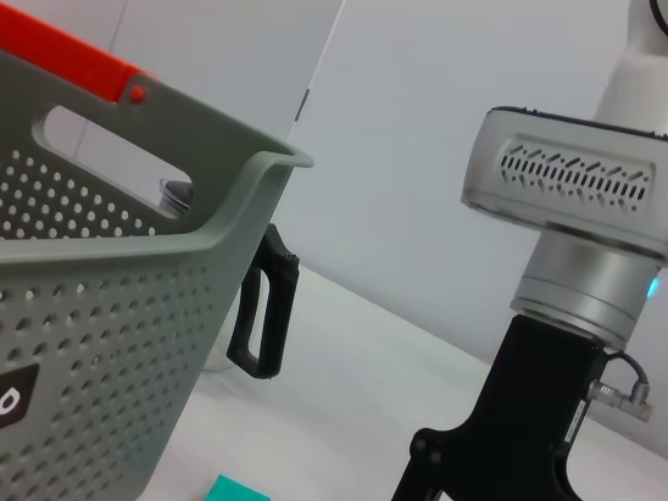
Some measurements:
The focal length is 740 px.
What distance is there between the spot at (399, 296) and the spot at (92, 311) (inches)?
27.5
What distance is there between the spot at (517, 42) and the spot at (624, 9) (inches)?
4.5
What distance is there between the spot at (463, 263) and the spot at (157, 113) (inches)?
22.3
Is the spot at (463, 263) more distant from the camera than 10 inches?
yes
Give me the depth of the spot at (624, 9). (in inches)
31.9
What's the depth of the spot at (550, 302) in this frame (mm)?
342
